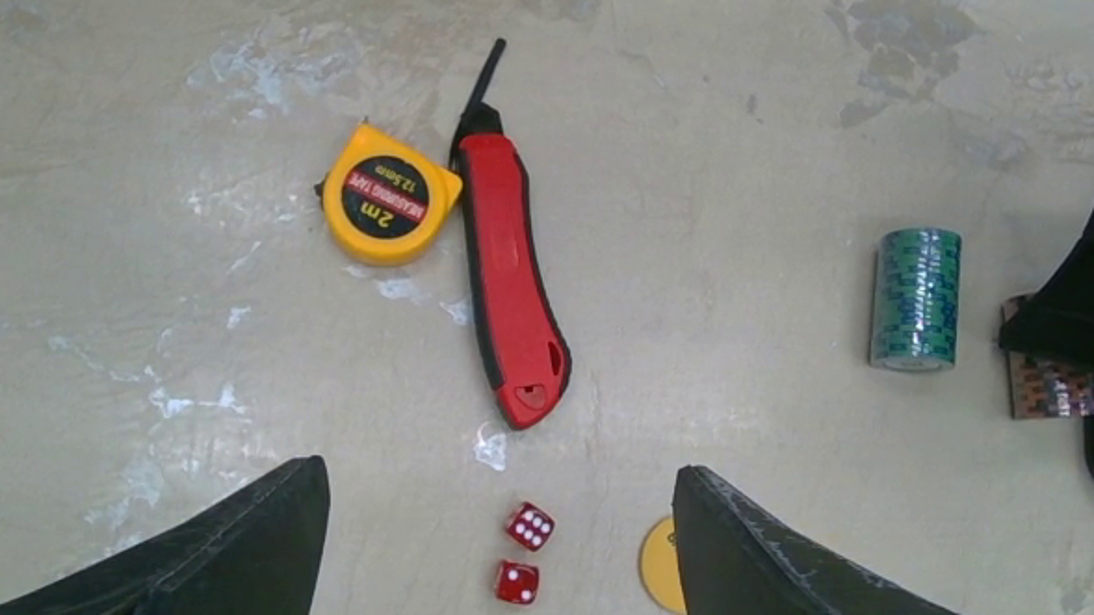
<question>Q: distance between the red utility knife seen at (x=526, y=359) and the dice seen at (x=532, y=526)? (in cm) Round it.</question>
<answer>8</answer>
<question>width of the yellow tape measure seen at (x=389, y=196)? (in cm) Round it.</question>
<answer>6</answer>
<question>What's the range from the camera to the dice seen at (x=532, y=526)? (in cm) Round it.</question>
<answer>37</answer>
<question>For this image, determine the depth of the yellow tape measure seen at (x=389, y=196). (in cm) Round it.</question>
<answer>37</answer>
